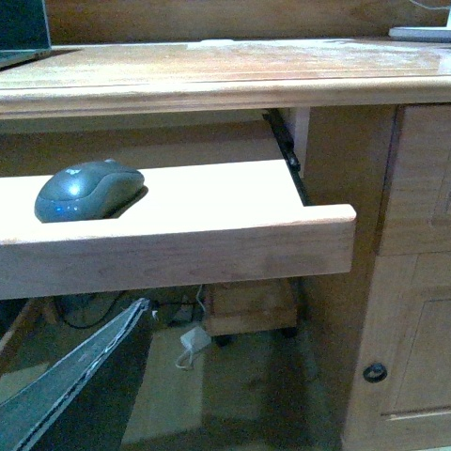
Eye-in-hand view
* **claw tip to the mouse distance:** 233 millimetres
